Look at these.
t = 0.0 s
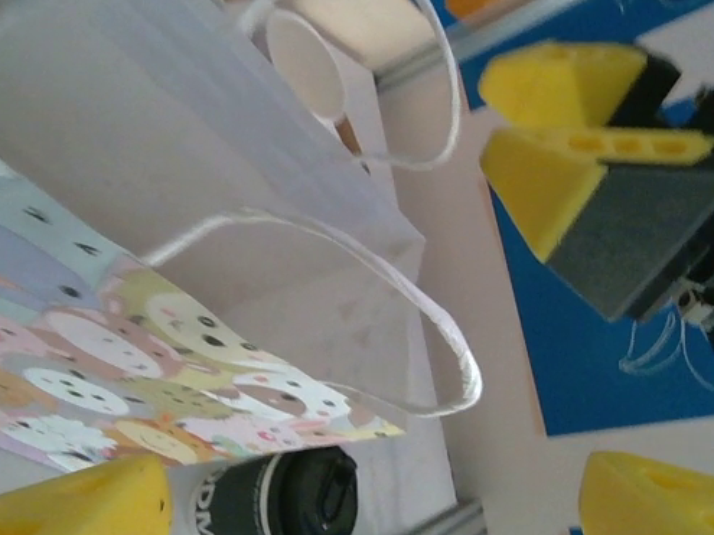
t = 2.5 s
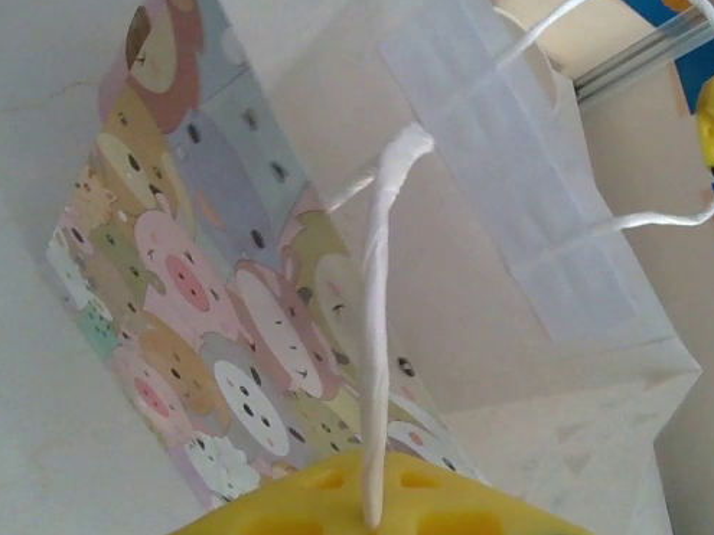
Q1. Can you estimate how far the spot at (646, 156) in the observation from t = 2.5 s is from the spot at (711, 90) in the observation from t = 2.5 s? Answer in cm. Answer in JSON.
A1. {"value_cm": 71.2}

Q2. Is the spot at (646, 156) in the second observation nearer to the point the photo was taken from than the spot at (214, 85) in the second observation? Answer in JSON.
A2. {"value": false}

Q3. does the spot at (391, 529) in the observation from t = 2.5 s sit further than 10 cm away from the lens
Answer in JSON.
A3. {"value": false}

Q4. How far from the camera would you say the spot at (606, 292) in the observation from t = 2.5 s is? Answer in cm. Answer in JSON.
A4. {"value_cm": 22.5}

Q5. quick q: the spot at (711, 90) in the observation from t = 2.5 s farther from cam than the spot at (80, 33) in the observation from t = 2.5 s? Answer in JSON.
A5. {"value": false}

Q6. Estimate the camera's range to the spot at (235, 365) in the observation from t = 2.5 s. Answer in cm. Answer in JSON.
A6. {"value_cm": 21.2}

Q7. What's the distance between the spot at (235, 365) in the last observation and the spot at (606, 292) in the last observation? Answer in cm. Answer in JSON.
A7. {"value_cm": 14.8}

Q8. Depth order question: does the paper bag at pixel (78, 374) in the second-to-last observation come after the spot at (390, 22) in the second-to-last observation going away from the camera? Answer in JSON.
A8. {"value": false}

